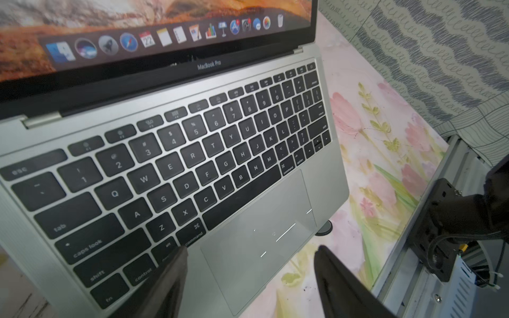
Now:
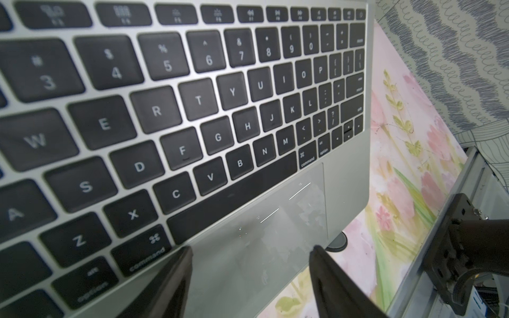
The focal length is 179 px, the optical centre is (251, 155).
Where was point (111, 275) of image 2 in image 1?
[176, 248]
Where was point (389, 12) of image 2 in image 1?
[359, 31]
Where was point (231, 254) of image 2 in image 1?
[242, 237]
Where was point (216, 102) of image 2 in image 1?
[222, 145]
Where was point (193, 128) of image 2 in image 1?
[211, 161]
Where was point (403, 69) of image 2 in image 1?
[377, 77]
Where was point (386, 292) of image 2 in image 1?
[374, 267]
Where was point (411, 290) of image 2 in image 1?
[397, 264]
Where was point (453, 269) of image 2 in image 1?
[434, 243]
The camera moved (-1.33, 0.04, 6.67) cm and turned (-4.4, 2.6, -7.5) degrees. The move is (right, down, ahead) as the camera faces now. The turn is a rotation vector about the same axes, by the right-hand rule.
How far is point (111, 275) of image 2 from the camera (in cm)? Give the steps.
In image 1: (176, 248)
Lens distortion: small, but non-square pixels can throw off triangulation
Depth ≈ 7.8 cm
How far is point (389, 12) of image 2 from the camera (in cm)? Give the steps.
In image 1: (359, 31)
Lens distortion: small, but non-square pixels can throw off triangulation
Depth ≈ 48.3 cm
